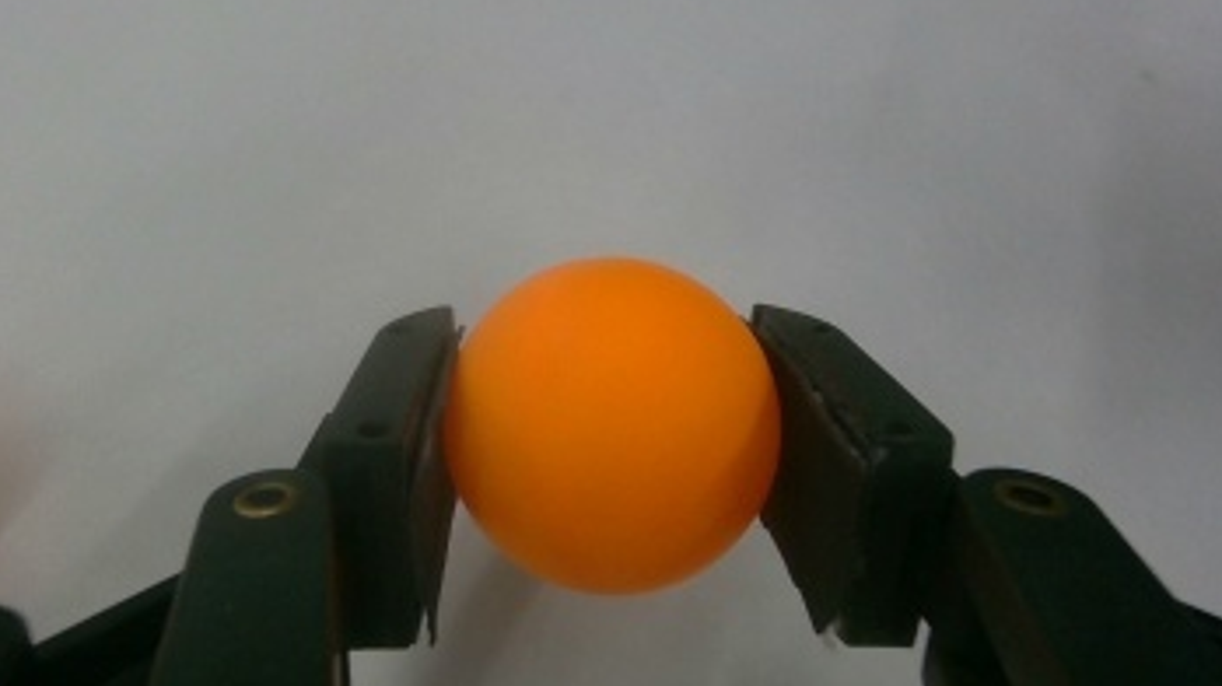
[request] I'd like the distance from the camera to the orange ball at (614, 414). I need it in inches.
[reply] 2.7 in
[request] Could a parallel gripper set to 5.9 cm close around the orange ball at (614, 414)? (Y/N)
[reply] Y
